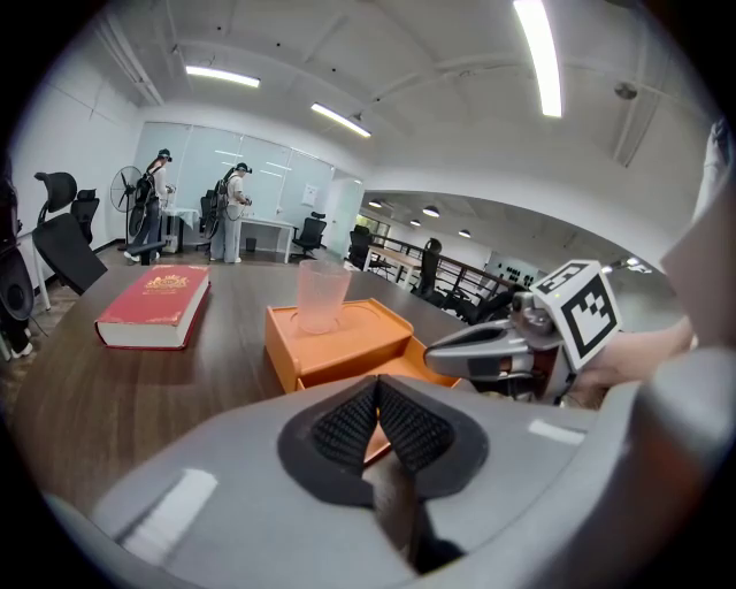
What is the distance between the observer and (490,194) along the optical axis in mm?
2060

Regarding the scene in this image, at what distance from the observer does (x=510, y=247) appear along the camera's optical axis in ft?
10.142

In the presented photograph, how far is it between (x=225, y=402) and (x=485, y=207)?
4101 millimetres

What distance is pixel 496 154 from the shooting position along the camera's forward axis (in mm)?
1841

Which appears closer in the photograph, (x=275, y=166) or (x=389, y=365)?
(x=389, y=365)

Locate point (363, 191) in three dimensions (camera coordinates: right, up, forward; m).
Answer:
(-0.182, 2.595, 4.083)

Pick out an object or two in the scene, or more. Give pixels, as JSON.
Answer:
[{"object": "glass wall", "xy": [267, 192]}]

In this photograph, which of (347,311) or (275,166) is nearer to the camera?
(347,311)

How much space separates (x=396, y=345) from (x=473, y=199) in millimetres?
3003

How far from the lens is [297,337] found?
0.739 feet

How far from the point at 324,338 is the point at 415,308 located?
0.500m

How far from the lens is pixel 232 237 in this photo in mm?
2123

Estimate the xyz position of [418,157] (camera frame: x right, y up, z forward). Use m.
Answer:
(0.944, 2.720, 2.892)

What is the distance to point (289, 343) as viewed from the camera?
0.686ft

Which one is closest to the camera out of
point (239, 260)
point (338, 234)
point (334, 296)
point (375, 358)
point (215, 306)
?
point (334, 296)

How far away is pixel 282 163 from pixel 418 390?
13.372 ft

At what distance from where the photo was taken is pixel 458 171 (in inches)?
93.05

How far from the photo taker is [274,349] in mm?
227
